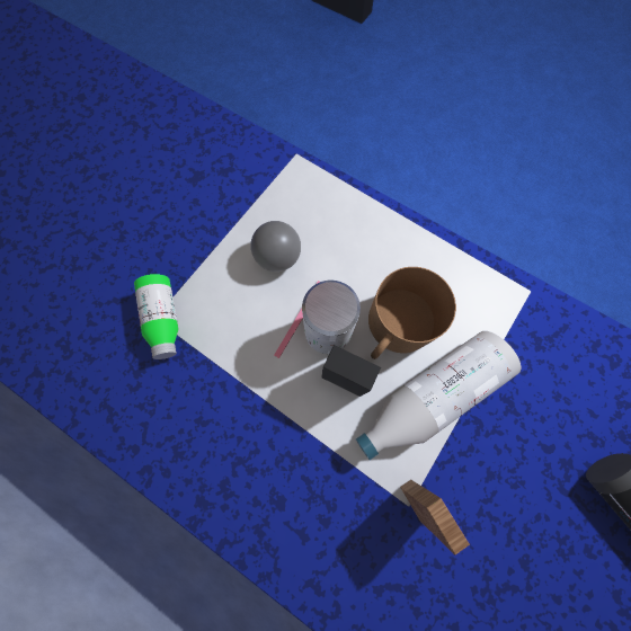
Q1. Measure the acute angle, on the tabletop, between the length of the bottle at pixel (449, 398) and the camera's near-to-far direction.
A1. 58 degrees.

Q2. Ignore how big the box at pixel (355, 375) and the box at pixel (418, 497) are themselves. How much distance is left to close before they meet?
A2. 12 cm.

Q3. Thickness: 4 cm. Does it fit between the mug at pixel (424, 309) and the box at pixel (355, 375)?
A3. No.

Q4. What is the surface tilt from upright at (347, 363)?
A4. 90 degrees.

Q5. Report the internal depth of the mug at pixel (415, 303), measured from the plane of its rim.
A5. 8 cm.

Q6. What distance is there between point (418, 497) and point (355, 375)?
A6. 15 cm.

